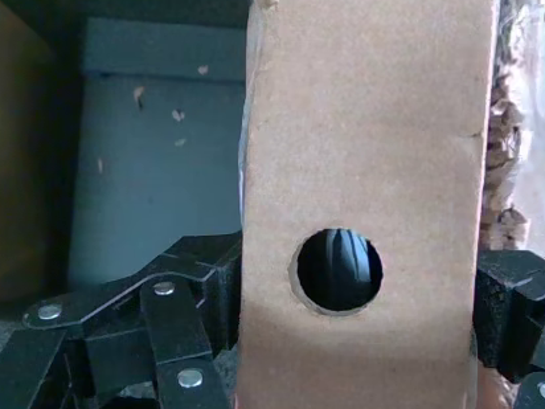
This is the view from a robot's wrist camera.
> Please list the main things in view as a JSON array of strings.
["brown cardboard item", "black gripper fingers", "blue-grey surface with small pale scraps", "crumpled brown material", "clear or whitish plastic-like material"]
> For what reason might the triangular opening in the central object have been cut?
The opening is round, not triangular.
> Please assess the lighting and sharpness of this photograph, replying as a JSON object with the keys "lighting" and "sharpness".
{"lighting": "dim, with darker areas towards the left", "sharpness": "somewhat soft"}
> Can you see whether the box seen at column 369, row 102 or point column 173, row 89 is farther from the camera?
point column 173, row 89
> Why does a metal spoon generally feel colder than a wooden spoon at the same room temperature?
Metal conducts heat away from the hand more quickly than wood does.
